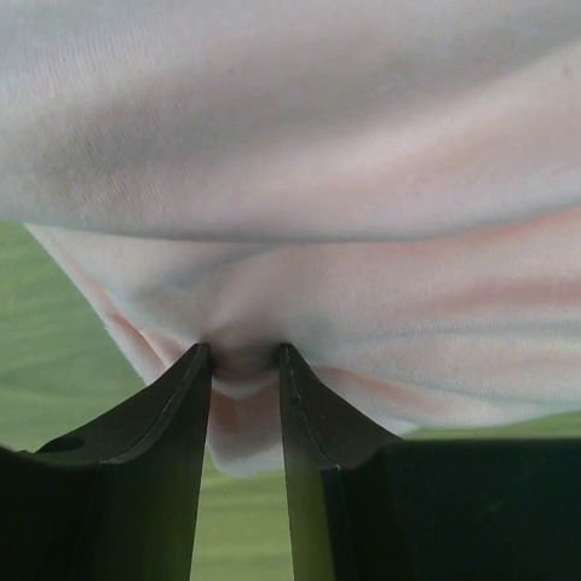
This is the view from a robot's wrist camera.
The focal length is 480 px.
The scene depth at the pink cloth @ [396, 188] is 0.132 m.
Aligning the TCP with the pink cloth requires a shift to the right.
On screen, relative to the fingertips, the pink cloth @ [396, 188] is higher.
